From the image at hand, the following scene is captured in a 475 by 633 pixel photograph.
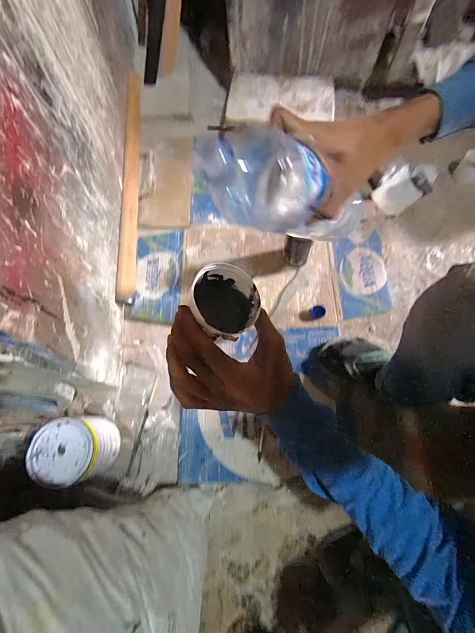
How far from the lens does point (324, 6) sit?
2.398 ft

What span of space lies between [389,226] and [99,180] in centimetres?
70.3

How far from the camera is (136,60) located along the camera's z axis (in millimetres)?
921

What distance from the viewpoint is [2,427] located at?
57.5cm

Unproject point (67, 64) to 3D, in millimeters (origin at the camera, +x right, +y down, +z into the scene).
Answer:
(-304, -451, 538)

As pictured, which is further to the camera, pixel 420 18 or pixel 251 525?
pixel 420 18

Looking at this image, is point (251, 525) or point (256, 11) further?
point (256, 11)

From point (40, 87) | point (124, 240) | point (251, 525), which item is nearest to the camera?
point (40, 87)

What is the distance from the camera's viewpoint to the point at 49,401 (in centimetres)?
56.0

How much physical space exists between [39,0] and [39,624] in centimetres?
80.0

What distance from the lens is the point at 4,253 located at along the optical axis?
0.360 m

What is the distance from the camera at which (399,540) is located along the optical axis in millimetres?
258

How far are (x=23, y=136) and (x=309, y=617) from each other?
88.1 centimetres

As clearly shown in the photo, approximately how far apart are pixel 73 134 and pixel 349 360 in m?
0.674

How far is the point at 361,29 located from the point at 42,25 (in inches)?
29.99

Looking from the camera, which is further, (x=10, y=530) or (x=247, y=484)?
(x=247, y=484)

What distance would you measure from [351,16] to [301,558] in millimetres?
1228

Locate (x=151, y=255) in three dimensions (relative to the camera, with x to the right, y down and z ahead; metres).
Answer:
(-0.213, -0.150, 0.745)

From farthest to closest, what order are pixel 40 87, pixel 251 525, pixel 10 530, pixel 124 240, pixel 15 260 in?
pixel 124 240 > pixel 251 525 > pixel 40 87 > pixel 15 260 > pixel 10 530

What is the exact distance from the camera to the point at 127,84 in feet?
2.838

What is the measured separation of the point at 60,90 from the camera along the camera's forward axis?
0.509 metres

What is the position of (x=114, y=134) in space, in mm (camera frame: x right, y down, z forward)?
(-301, -444, 733)

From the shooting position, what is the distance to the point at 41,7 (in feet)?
1.551
